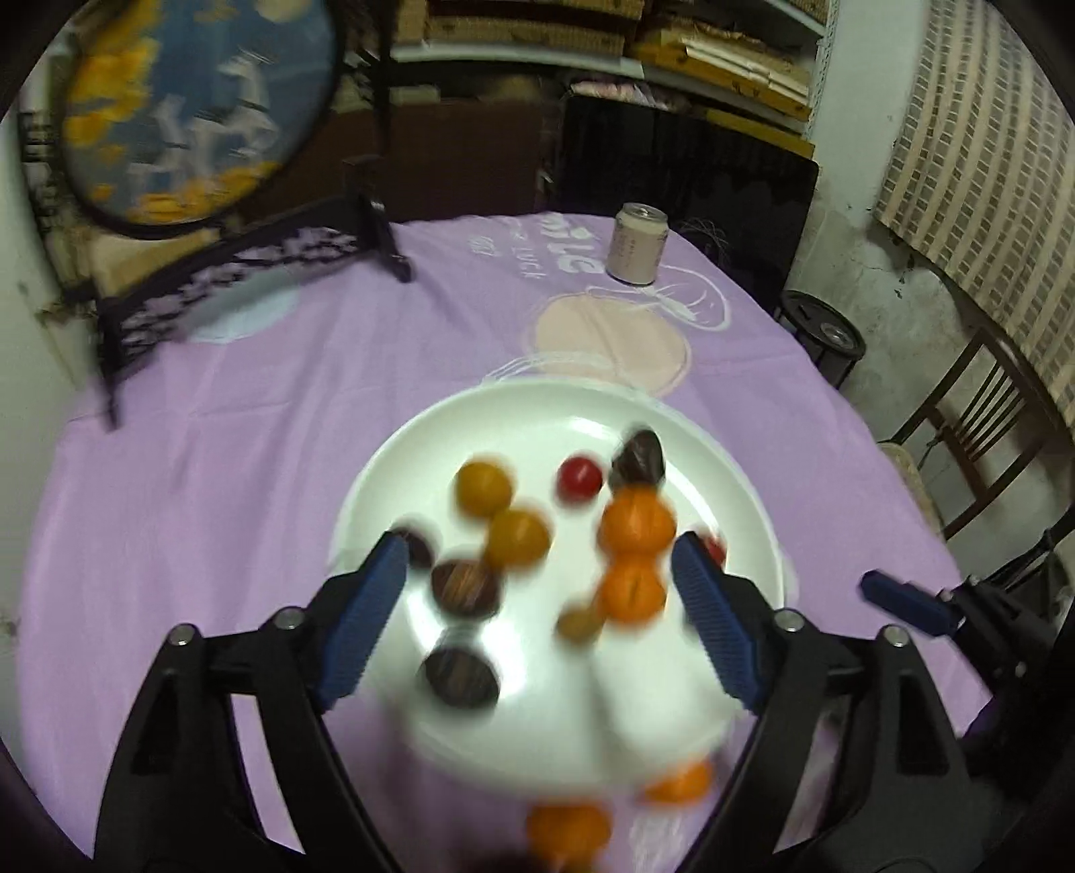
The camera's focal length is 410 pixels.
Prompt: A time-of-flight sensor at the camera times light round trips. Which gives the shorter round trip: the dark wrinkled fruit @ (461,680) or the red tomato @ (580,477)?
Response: The dark wrinkled fruit.

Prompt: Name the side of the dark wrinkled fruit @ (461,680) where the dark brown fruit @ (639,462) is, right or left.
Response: Right.

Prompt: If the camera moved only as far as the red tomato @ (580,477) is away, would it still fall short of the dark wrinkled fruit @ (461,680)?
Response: No.

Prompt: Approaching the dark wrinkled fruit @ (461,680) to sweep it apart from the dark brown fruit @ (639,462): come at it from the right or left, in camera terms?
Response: Right.

